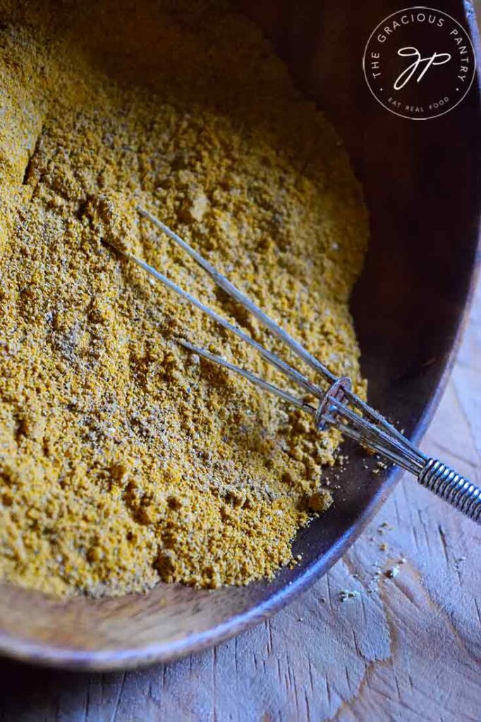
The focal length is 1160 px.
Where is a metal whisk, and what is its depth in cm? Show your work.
Position in the image: (329, 400)
Opposite edges: (115, 247), (479, 515)
Span in pixels = sqrt((479 - 115)^2 + (515 - 247)^2) = 452 px
Physical span ≈ 14.0 cm
Distance from the camera = focal length * physical span / span in pixels = 1160 * 14.0 / 452 = 35.9 cm
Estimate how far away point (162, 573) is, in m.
0.333
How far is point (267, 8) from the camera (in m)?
0.396
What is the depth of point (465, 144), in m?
0.381
